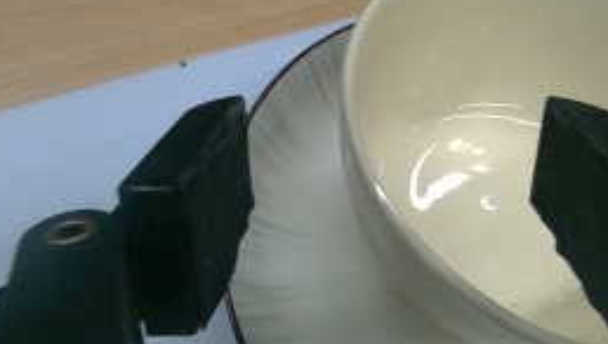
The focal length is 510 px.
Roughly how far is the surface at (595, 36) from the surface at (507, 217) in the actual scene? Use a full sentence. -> The distance from the surface at (595, 36) to the surface at (507, 217) is 6.9 cm.
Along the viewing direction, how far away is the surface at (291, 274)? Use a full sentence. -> Looking through the camera, the surface at (291, 274) is about 15.6 cm away.
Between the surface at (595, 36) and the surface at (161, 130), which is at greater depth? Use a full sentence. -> Of the surface at (595, 36) and the surface at (161, 130), the camera is farther from the surface at (161, 130).
